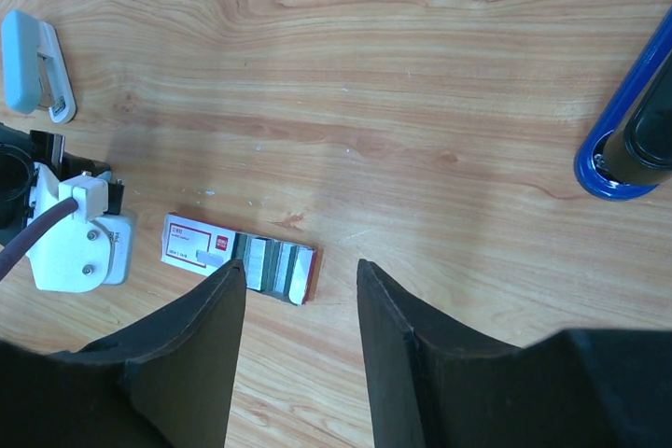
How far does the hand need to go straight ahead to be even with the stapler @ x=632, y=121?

1.8 inches

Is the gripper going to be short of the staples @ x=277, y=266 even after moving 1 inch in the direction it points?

Yes

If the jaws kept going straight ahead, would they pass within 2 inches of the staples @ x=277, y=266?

No

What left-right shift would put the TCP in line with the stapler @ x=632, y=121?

Right 5.3 inches

